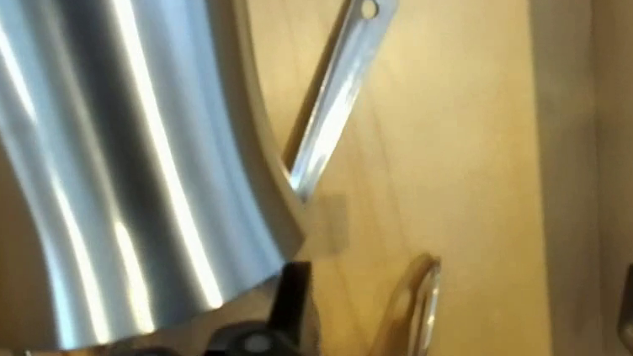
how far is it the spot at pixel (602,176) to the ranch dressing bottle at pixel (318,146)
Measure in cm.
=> not in the image
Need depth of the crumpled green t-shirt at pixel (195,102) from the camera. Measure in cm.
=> can't see any crumpled green t-shirt
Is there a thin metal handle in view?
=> yes
